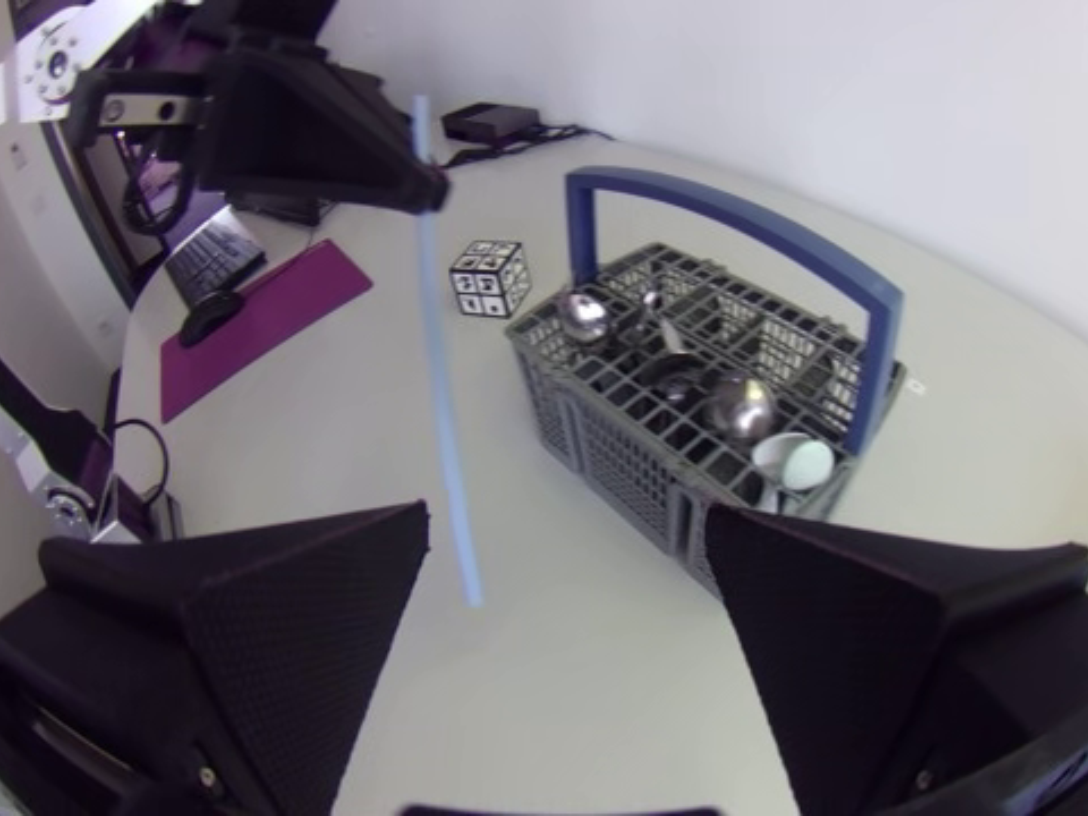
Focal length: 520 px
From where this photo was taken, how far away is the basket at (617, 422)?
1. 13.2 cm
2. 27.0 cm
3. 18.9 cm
2. 27.0 cm
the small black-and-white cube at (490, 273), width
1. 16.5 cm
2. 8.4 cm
2. 8.4 cm
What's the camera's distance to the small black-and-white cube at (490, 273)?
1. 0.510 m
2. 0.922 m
1. 0.510 m
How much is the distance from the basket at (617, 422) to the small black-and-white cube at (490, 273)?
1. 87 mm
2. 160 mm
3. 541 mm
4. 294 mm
4. 294 mm
